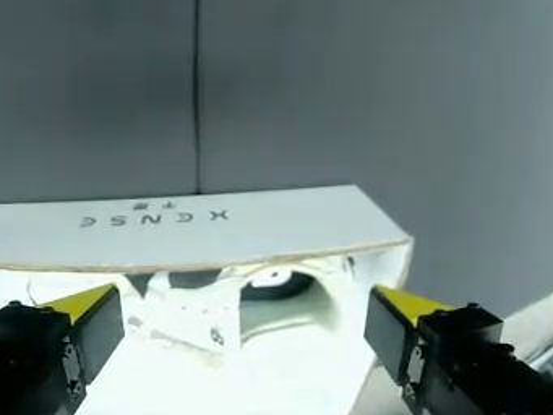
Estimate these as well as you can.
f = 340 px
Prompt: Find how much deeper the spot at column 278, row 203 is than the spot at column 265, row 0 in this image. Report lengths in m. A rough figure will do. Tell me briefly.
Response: Looks like 0.06 meters.

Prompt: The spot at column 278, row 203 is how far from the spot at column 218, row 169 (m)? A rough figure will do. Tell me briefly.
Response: Around 0.06 meters.

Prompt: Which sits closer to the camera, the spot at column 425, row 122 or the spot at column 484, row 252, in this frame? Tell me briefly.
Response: The spot at column 425, row 122 is nearer the lens.

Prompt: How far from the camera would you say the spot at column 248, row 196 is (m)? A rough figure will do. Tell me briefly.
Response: Its depth is about 0.30 meters.

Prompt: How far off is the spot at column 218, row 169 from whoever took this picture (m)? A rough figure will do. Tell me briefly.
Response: 0.29 meters from the camera.

